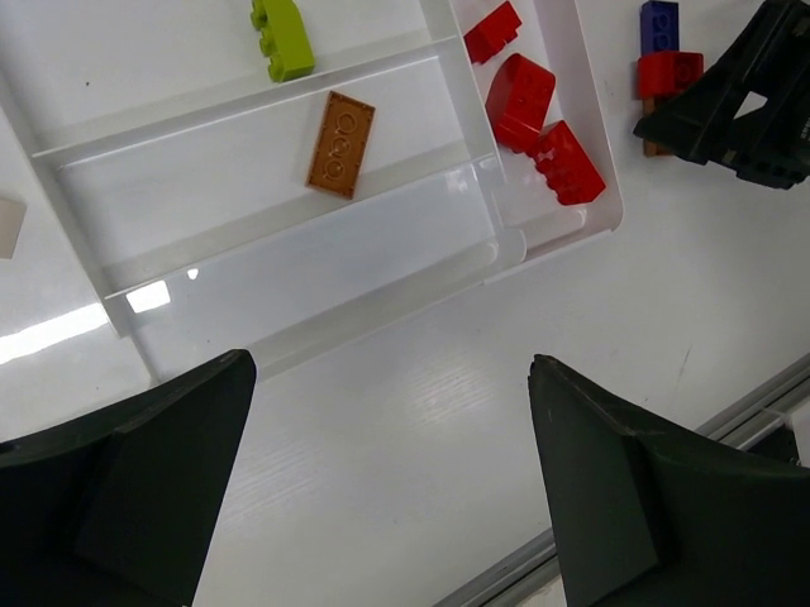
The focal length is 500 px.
The approach depth from the fingertips to the red curved lego at x=522, y=89 is about 25.3 cm.
Relative to the end effector, the red curved lego at x=522, y=89 falls on the right.
Compared with the jaws, the lime green brick is off to the left.
The distance between the lens and the lime green brick is 28.6 cm.
